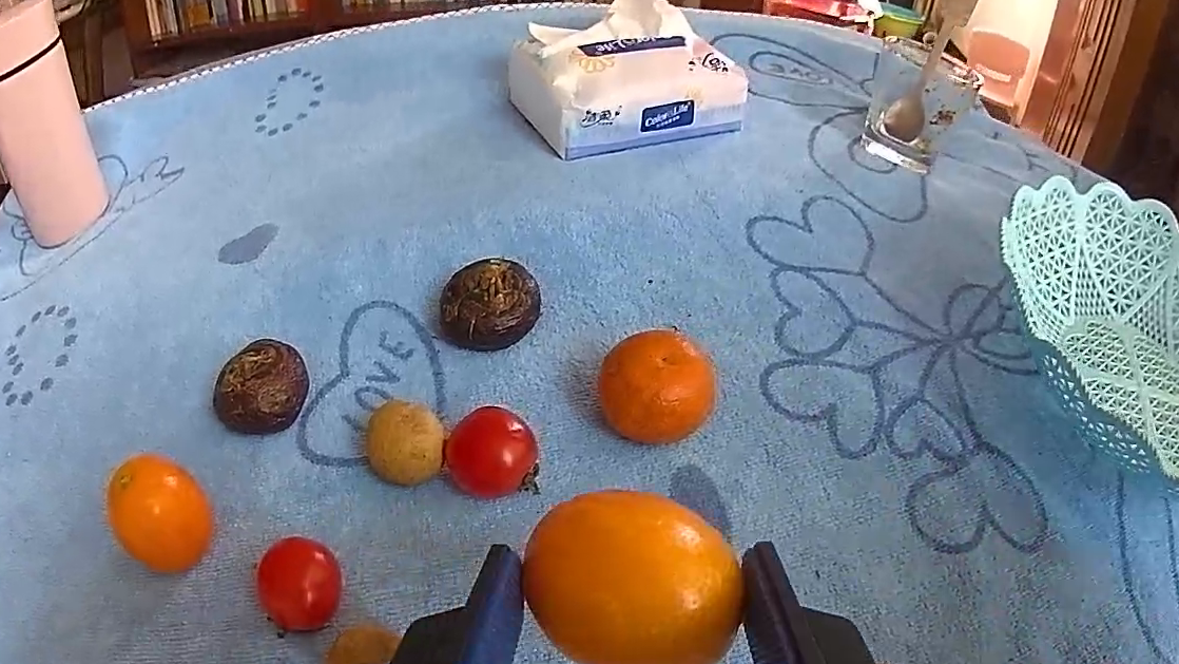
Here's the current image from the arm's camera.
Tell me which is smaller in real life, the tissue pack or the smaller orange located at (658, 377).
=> the smaller orange
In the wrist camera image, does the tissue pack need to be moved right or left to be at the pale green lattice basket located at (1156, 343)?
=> right
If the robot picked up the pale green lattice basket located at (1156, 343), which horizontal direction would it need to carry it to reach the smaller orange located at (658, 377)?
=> left
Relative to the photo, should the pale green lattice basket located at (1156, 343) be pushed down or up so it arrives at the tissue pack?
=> up
